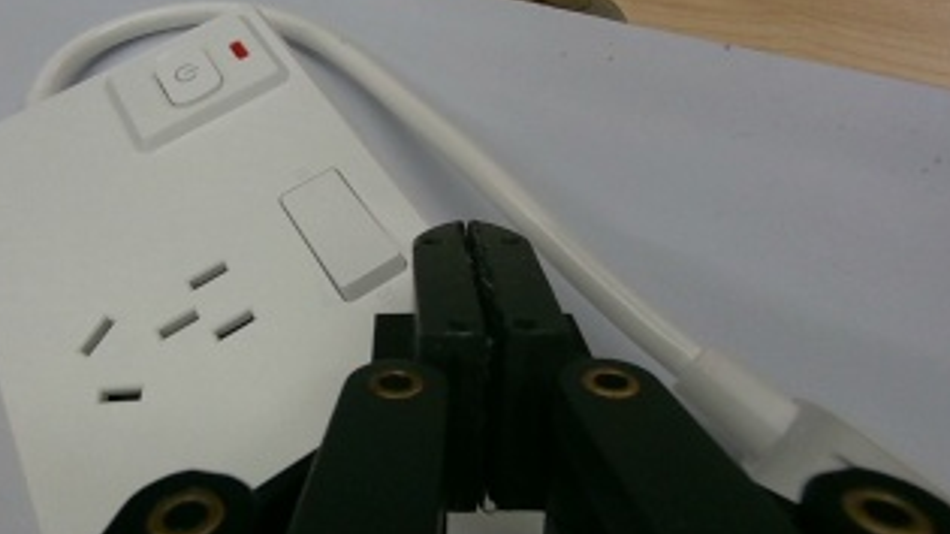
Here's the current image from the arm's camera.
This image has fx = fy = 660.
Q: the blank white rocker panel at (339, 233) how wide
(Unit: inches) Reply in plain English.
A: A gripper closing on the blank white rocker panel at (339, 233) needs an opening of about 0.5 in.
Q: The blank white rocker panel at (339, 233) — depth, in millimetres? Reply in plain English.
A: The blank white rocker panel at (339, 233) appears at a camera distance of 129 mm.
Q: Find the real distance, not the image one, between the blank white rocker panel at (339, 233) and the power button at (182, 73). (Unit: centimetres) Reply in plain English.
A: The distance of the blank white rocker panel at (339, 233) from the power button at (182, 73) is about 6.1 cm.
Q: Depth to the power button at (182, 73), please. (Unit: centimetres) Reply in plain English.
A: From the lens, the power button at (182, 73) is about 15.5 cm away.
